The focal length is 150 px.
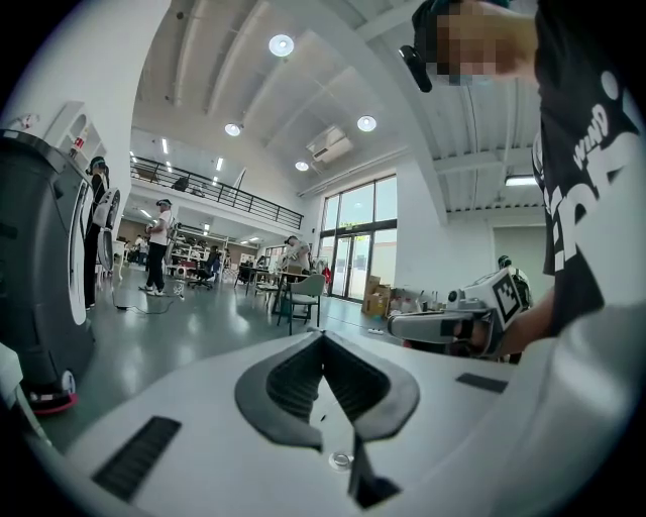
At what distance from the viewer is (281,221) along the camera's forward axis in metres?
6.280

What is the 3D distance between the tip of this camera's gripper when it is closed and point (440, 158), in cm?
258.7

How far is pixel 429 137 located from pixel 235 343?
3.107 m

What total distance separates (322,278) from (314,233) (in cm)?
449.2

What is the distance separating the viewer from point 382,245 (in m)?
4.477

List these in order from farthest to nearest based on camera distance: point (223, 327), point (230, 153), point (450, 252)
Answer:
point (230, 153)
point (450, 252)
point (223, 327)

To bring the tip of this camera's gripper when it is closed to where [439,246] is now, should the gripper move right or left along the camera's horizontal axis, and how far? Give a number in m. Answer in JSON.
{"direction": "right", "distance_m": 2.644}

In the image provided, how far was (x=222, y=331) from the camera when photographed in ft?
4.551

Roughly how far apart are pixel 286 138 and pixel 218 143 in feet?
8.775

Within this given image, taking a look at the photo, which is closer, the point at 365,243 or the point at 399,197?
the point at 399,197

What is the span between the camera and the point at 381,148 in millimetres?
4070

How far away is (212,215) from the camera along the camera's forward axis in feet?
14.631

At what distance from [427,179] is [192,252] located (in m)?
6.389

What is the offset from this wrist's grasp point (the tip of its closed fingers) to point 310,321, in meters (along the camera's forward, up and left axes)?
(2.191, -0.979, 0.182)

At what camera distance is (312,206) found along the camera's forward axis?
21.697 feet

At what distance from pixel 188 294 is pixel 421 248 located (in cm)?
509.0

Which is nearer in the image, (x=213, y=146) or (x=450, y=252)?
(x=450, y=252)

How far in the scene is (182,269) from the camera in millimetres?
3364

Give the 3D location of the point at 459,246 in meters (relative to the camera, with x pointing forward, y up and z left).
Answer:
(2.577, 0.211, -2.947)

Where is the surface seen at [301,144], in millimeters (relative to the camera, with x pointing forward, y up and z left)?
(5038, 4297, 767)

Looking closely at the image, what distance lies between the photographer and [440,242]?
114.53 inches

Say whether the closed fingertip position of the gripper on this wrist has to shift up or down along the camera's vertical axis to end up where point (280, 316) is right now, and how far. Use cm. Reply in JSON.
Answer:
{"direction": "down", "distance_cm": 78.3}

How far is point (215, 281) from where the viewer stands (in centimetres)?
448.8

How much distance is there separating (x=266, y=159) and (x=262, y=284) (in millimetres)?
5634

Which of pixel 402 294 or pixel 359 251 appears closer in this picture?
pixel 402 294

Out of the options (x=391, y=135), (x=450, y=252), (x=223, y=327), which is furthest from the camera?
(x=391, y=135)

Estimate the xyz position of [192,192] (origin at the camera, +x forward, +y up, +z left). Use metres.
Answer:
(4.241, 2.315, 4.626)
